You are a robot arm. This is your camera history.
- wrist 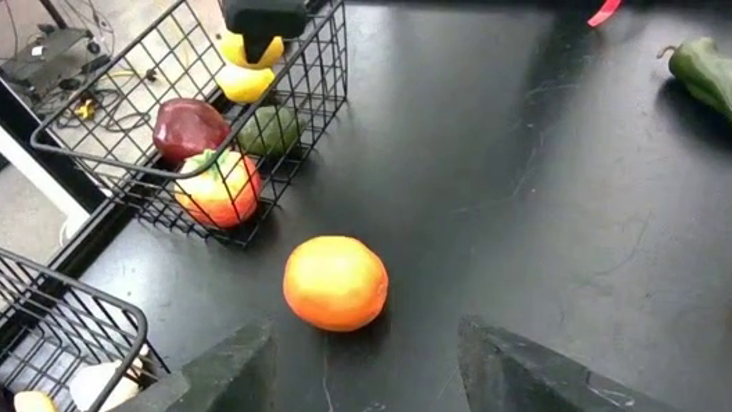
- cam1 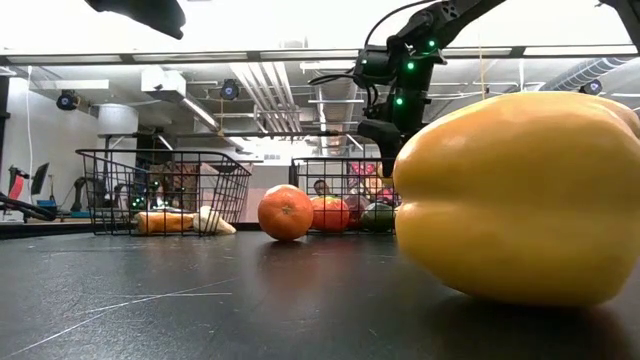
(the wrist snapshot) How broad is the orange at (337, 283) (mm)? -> 76
